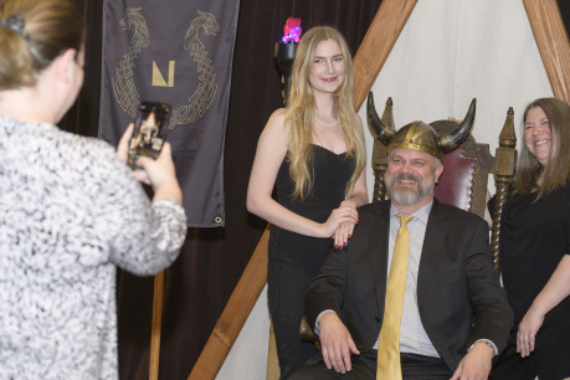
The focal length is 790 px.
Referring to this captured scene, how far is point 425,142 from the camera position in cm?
322

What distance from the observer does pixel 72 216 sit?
161 centimetres

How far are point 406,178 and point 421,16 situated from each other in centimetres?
117

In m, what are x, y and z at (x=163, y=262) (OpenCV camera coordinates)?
(-0.27, 0.16, 1.74)

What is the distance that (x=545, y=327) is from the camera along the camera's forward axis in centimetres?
325

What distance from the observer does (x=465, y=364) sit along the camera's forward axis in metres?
2.82

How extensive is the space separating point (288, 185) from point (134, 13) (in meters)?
1.28

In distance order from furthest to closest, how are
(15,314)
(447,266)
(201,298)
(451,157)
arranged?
1. (201,298)
2. (451,157)
3. (447,266)
4. (15,314)

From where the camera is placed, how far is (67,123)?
4524 millimetres

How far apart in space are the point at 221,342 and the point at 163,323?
59cm

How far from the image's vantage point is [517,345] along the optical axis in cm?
330

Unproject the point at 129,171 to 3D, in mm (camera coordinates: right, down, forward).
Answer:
(-325, -38, 1662)

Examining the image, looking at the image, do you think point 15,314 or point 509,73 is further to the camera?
point 509,73

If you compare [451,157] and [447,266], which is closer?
[447,266]

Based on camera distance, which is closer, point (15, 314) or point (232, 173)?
point (15, 314)

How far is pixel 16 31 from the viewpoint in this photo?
1631 millimetres

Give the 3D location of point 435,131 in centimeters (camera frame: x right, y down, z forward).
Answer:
(66, -26, 343)

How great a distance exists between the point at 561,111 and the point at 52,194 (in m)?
2.37

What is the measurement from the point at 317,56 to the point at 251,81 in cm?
100

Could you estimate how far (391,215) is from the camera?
3.29 metres

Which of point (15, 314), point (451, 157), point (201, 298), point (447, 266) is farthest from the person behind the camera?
point (201, 298)

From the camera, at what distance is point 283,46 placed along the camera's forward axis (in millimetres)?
3657

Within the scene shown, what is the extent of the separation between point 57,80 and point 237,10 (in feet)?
7.29
